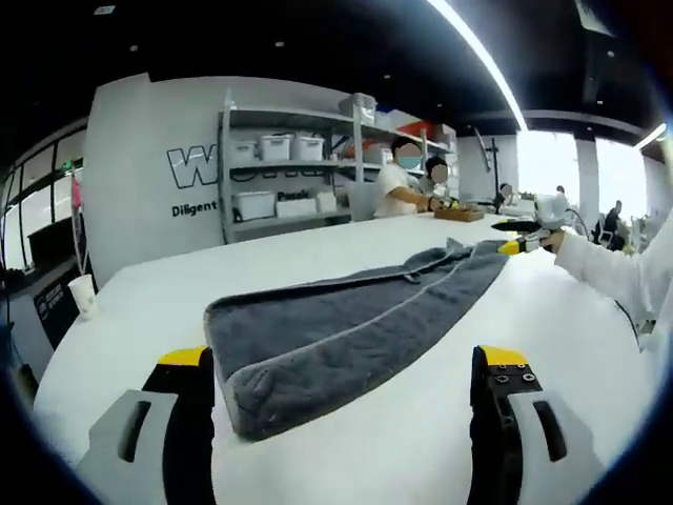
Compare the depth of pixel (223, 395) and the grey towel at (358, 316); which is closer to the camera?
pixel (223, 395)
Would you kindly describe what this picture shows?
A wide-angle view shows a folded dark grey cloth on a white table between two gripper jaws with yellow tips, with storage shelves and several people in the room behind.
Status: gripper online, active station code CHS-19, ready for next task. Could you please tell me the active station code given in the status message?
CHS-19
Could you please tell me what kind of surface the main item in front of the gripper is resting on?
It is resting on a smooth white tabletop.
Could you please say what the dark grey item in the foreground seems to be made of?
It seems to be made of a soft, thick fabric.
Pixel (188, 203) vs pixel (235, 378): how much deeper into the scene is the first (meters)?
1.82 metres
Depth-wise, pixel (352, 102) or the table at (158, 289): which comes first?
the table at (158, 289)
